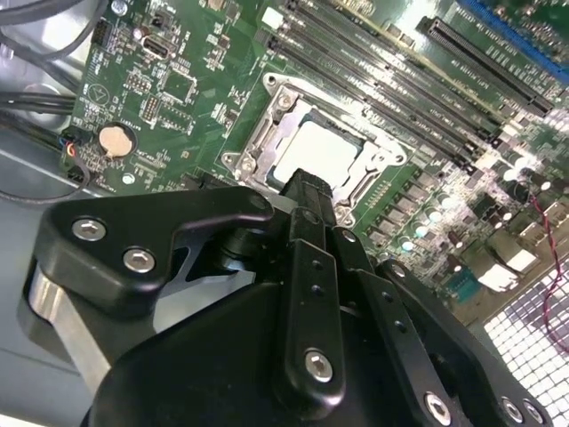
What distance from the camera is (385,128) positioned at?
0.218 metres

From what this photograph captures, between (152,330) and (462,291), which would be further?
(462,291)

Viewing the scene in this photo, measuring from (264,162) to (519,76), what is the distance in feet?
0.519

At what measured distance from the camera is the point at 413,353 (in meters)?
0.078

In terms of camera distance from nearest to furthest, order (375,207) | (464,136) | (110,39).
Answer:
(110,39), (464,136), (375,207)

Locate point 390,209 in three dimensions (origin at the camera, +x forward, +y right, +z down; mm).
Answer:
(243, 74, -1)

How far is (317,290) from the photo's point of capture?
0.285 feet

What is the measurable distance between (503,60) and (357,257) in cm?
16.4

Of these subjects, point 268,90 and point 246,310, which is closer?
point 246,310

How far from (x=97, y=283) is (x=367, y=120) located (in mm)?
185

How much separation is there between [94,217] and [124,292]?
0.066ft

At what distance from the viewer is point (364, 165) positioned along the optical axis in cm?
22.5

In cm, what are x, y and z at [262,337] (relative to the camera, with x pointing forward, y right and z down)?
(7.4, -0.4, 2.7)

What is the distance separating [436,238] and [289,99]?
0.495 ft

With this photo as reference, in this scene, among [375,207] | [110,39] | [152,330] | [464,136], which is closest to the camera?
[152,330]

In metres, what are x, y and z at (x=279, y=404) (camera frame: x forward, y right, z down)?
(0.062, -0.001, 0.034)

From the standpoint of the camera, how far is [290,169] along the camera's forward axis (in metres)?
0.225

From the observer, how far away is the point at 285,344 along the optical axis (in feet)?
0.219

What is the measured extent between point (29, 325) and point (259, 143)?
0.161 meters

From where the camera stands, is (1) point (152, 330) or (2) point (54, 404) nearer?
(1) point (152, 330)

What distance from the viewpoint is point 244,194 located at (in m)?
0.115

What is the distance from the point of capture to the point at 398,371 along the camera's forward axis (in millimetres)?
72

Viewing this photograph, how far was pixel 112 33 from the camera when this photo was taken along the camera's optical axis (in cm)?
19.4
